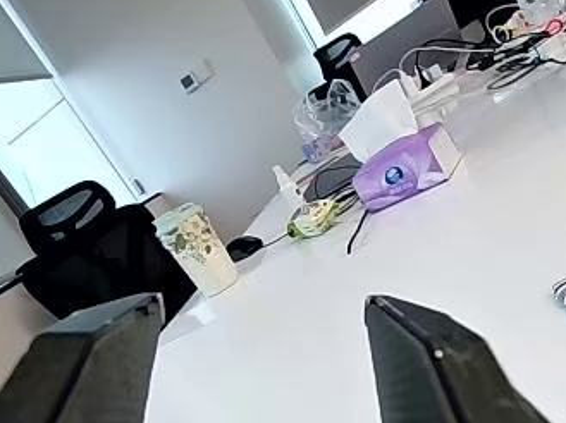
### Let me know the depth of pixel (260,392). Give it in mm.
456 mm from the camera.

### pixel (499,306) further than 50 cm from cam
No.

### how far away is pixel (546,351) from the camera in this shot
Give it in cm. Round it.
It's about 30 cm away.

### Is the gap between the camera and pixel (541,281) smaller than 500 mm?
Yes.

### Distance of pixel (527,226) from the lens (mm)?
About 459 mm from the camera.

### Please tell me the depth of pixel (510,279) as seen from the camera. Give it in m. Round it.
It's 0.40 m away.

